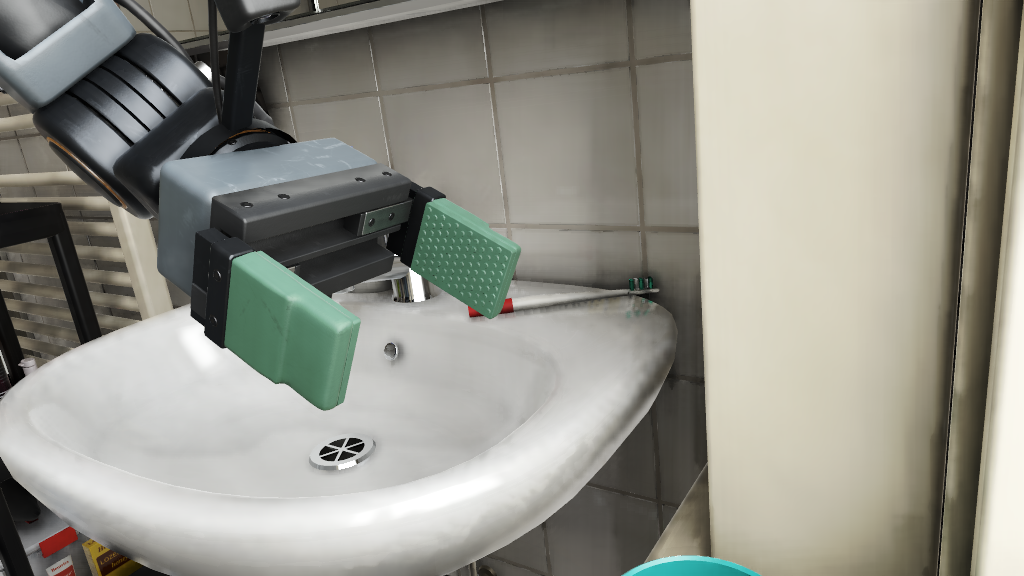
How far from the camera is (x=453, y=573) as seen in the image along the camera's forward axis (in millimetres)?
958

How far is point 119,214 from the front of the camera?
0.957m

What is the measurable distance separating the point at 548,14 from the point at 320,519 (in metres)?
0.475

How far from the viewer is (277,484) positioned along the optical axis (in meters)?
0.602

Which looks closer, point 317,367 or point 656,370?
point 317,367

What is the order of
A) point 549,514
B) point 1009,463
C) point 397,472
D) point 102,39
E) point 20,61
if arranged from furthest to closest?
point 397,472 → point 549,514 → point 102,39 → point 20,61 → point 1009,463

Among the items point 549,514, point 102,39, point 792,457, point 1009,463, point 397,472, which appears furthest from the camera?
point 397,472

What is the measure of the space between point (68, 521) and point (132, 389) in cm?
23.7

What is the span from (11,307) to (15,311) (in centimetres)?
6.6

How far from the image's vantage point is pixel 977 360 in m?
0.268

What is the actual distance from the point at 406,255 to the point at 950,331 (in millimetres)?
254

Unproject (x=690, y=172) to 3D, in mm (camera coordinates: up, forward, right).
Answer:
(101, 604, 156)

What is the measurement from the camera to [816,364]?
0.341 meters

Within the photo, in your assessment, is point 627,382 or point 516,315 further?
point 516,315

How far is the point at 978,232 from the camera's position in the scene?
0.255 meters

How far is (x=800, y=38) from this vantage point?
301 mm

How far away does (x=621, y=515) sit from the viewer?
76.5 centimetres

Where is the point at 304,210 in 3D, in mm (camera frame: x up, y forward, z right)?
(31, 278, -84)

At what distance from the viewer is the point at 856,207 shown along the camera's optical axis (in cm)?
31.0

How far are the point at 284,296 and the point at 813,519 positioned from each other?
29.7 centimetres

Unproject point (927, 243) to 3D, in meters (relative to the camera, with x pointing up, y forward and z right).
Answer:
(0.019, 0.299, 0.179)

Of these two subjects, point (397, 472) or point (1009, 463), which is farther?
point (397, 472)

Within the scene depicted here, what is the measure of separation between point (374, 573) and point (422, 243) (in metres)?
0.191
